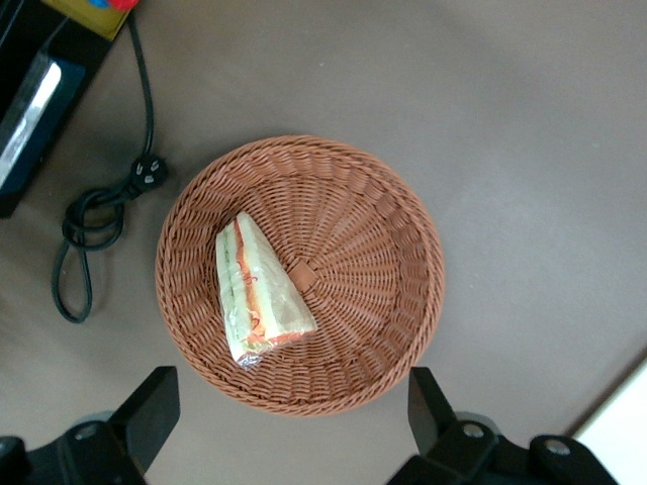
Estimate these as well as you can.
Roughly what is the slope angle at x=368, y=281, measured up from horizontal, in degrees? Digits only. 8
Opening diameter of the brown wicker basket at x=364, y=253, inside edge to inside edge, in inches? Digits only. 10.7
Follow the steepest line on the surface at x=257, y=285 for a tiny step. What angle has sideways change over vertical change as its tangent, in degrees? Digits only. 43
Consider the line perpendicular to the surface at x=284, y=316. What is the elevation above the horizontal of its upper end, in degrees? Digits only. 8
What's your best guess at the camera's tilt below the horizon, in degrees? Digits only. 80
